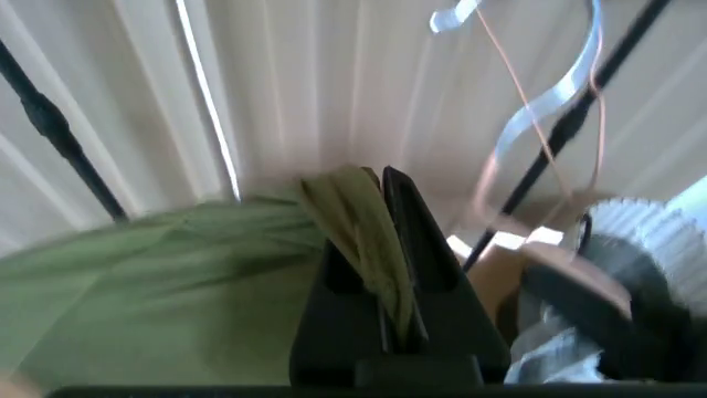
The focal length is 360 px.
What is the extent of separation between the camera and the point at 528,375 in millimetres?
696

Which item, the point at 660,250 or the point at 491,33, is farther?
the point at 660,250

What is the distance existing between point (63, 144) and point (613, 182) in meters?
1.225

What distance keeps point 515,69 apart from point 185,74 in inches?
22.33

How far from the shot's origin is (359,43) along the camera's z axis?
1.888ft

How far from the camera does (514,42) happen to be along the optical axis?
1.953 feet

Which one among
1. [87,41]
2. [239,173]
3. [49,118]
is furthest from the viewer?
[239,173]

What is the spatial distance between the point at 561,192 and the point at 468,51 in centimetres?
59.9

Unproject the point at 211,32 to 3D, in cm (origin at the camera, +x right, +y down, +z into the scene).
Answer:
(-19.4, -23.4, 50.1)

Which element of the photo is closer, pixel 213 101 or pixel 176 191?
pixel 213 101

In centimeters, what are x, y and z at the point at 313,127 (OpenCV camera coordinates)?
(-7.1, -14.0, 70.6)

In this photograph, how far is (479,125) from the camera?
0.746 meters

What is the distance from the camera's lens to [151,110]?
66.5 centimetres

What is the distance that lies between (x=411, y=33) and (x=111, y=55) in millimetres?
483

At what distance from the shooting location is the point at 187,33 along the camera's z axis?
504 millimetres

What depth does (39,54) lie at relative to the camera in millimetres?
519

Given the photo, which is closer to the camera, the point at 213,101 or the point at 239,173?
the point at 213,101

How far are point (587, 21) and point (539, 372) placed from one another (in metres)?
0.637

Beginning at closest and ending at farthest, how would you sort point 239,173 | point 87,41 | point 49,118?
1. point 49,118
2. point 87,41
3. point 239,173

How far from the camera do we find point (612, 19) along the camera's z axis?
0.576m

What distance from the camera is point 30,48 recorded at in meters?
0.509

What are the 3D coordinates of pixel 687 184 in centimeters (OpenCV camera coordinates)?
(100.0, -4.1, 103.1)

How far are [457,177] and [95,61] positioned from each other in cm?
76.3
